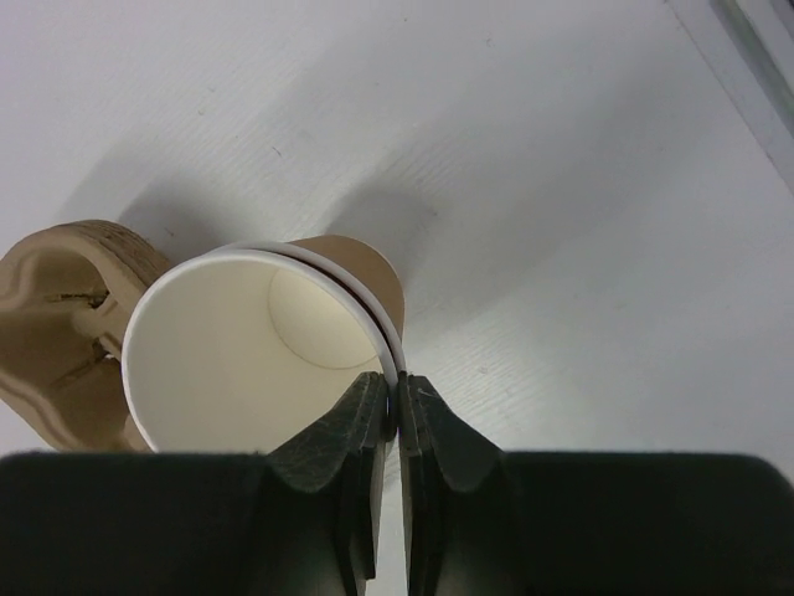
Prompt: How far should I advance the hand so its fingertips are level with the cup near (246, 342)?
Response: 3.2 centimeters

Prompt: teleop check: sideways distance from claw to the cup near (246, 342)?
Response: left 5.8 centimeters

